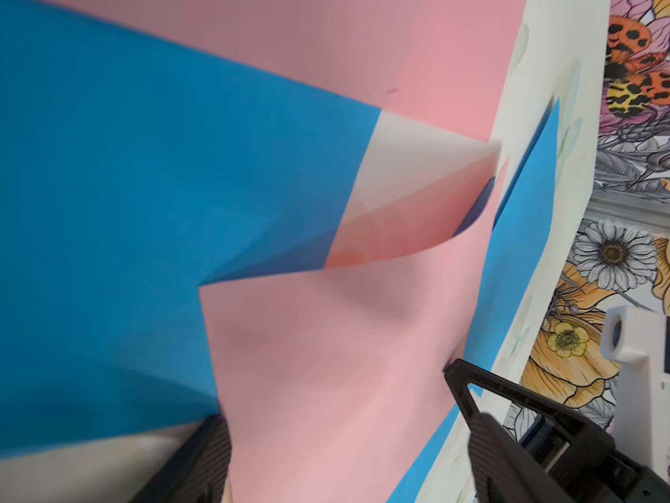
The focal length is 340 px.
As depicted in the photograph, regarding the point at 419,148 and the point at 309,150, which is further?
the point at 419,148

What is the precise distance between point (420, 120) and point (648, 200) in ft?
2.239

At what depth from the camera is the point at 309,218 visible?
9.4 cm

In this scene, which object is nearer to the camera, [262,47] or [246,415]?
[262,47]

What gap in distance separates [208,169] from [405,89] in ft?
0.210

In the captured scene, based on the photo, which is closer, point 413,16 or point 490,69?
point 413,16

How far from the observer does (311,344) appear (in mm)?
114

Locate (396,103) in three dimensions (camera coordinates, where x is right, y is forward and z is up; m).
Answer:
(0.019, 0.101, 0.042)

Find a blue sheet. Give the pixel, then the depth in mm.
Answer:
(61, 210), 58 mm

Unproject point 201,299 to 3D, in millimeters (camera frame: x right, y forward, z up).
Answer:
(-30, 81, -10)

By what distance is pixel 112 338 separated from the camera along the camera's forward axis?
0.071 m

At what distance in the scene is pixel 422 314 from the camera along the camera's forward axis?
0.551ft

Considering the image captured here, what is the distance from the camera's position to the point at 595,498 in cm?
16.7

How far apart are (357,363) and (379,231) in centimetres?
5.3

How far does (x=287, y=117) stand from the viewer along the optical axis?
79 mm

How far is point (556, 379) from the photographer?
2.025 feet

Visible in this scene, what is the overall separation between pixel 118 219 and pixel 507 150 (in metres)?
0.188

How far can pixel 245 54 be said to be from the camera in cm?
6.7
